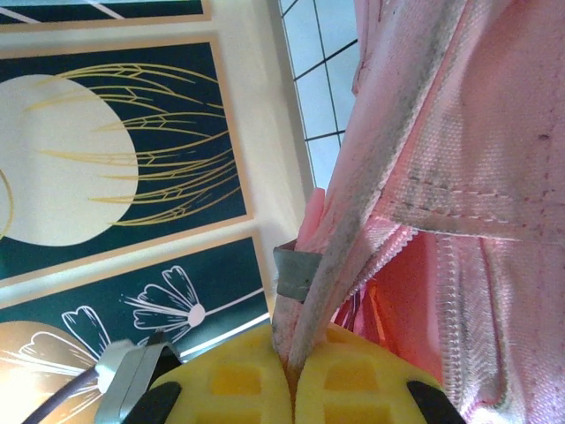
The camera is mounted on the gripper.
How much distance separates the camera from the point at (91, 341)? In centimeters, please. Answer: 57.0 cm
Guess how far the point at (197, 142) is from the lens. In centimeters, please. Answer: 60.3 cm
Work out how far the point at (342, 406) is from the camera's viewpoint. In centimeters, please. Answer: 5.8 cm
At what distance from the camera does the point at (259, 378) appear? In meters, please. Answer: 0.066 m
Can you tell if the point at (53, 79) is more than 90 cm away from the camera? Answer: No
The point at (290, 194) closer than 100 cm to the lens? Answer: Yes
